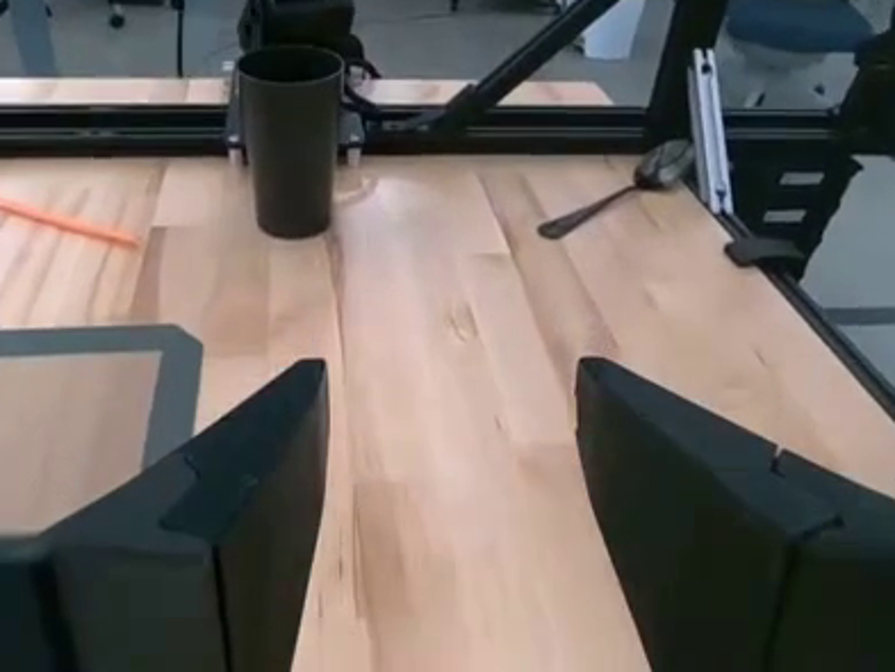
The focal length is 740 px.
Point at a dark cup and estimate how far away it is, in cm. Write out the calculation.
Location: (290, 140)
Endpoints: (289, 46), (289, 238)
Size in the image = 238 - 46 = 192 px
True size ≈ 14.9 cm
Distance from the camera = focal length · true size / size in the image = 740 · 14.9 / 192 = 57.4 cm
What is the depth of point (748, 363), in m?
0.49
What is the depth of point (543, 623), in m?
0.34
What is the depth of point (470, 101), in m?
0.69
